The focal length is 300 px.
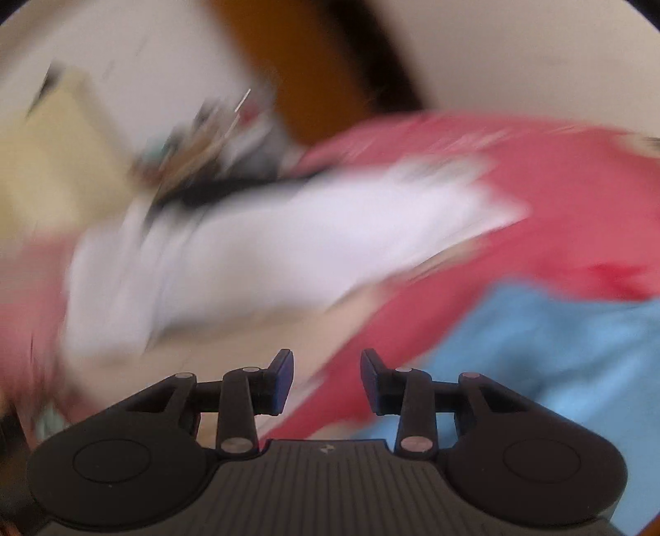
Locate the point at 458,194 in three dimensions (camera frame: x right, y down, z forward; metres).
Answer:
(0.155, -0.106, 0.337)

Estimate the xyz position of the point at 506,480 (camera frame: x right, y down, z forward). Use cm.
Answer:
(3.3, 3.6, 4.1)

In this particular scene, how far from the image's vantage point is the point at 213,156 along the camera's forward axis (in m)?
1.645

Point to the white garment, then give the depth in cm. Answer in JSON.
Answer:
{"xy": [268, 248], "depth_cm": 31.8}

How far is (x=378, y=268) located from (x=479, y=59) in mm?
1442

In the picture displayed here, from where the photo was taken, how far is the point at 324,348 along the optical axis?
29.6 centimetres

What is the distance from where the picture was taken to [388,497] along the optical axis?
0.042 m

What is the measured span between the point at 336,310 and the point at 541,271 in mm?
214

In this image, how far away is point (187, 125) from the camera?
172.7cm

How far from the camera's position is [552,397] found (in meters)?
0.159

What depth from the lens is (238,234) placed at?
1.048 feet

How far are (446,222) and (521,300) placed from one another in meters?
0.140

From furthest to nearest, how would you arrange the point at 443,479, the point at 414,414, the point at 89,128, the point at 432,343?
the point at 89,128 > the point at 432,343 > the point at 414,414 > the point at 443,479

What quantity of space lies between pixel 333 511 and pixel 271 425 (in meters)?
0.250

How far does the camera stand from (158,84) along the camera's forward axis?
1.527 meters

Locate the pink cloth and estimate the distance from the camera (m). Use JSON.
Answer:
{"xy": [536, 198], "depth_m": 0.305}

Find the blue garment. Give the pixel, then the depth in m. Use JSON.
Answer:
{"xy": [557, 351], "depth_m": 0.177}

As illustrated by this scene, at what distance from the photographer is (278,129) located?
71.42 inches

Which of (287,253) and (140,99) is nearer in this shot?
(287,253)

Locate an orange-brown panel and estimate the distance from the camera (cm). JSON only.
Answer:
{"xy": [297, 62], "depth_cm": 170.5}

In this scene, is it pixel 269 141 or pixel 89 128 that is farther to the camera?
pixel 269 141
